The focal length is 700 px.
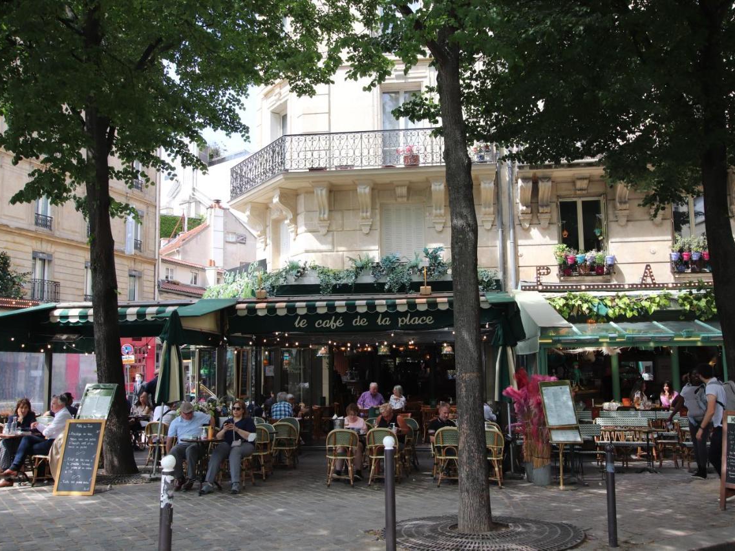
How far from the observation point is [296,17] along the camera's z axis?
1245cm

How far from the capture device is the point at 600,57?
31.9ft

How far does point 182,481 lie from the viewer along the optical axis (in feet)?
33.2

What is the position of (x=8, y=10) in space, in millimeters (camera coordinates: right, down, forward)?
(-4531, -3356, 8858)

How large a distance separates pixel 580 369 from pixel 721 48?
344 inches

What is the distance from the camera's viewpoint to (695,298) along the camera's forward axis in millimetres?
12106

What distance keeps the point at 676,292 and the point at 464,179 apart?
10348 millimetres

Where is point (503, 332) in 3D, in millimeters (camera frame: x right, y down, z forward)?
(2224, 927, 11334)

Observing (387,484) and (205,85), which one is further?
(205,85)

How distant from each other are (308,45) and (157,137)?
3.22m

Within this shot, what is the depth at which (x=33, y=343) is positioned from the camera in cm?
1351

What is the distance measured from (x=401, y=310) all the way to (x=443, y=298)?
0.77 metres

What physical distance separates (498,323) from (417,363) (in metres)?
7.61

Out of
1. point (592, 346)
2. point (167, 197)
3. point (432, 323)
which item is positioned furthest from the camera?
point (167, 197)

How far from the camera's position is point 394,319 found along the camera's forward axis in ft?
41.2

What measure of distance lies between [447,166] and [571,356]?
10348mm

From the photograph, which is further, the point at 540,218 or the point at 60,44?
the point at 540,218

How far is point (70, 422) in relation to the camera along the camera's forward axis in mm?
10106

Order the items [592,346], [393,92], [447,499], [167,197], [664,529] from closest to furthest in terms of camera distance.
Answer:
[664,529] < [447,499] < [592,346] < [393,92] < [167,197]

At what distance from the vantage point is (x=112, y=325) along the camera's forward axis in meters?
11.3

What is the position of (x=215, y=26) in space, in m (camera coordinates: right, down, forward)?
(-2.37, -3.89, 10.92)

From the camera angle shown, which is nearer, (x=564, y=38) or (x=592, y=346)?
(x=564, y=38)

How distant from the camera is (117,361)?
11.3 metres
